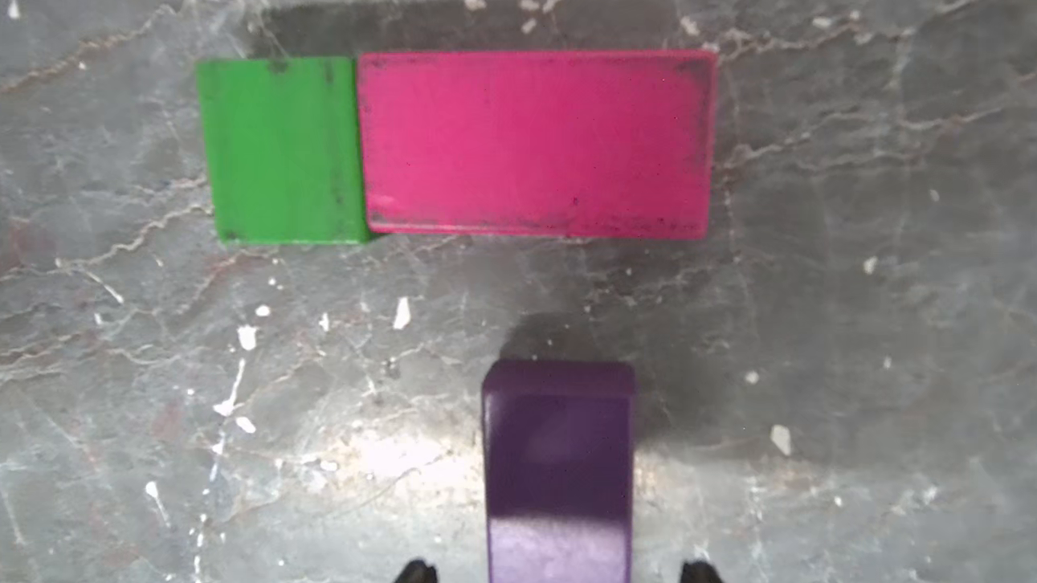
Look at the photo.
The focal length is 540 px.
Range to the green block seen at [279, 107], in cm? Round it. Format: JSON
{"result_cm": 9}
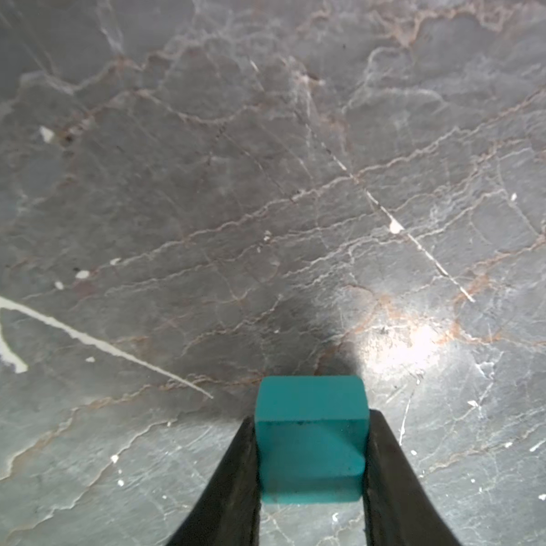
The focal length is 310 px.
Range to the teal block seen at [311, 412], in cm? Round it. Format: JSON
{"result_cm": 8}
